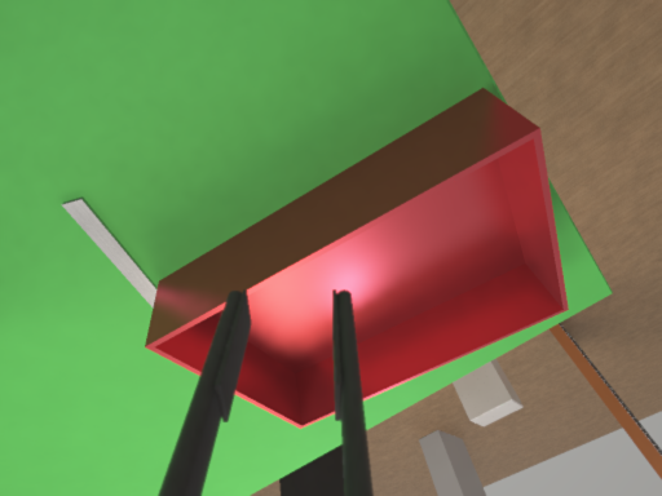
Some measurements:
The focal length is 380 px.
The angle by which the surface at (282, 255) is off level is 90°.
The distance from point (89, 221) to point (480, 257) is 34 centimeters.
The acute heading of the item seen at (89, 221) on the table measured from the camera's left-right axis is 78°.
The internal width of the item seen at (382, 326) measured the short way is 21 centimeters.
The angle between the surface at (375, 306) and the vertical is 90°.
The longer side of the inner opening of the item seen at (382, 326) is 29 centimeters.
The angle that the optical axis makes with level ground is 47°.
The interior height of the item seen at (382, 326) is 6 centimeters.
